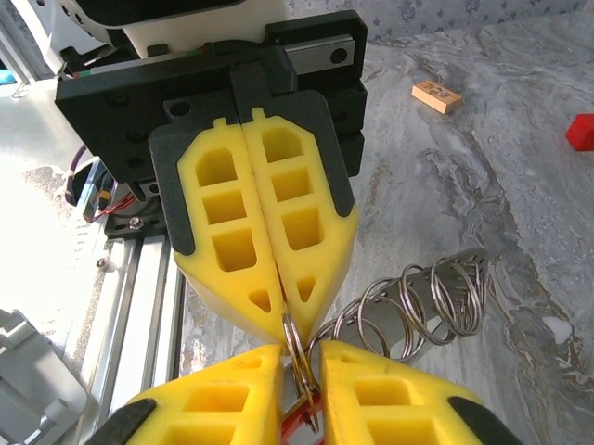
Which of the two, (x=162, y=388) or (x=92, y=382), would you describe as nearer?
(x=162, y=388)

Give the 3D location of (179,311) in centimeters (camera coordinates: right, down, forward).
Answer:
(-10.3, 7.8, 31.4)

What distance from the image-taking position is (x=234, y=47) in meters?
0.12

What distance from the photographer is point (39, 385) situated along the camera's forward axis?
0.857 ft

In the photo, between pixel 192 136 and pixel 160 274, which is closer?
pixel 192 136

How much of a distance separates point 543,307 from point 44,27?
1.488ft

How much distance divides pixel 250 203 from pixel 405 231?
0.895 ft

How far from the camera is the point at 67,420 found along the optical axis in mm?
245

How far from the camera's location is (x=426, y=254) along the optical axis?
327 millimetres

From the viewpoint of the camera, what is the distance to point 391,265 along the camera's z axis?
32.3cm

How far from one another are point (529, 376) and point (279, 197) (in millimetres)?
253

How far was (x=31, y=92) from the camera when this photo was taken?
1.954 ft

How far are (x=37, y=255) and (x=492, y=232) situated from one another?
44.8 centimetres

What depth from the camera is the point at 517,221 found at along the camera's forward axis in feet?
1.12

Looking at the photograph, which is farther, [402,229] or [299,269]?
[402,229]

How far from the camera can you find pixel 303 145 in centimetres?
10.3

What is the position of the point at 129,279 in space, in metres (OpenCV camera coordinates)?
(-0.158, 0.053, 0.338)
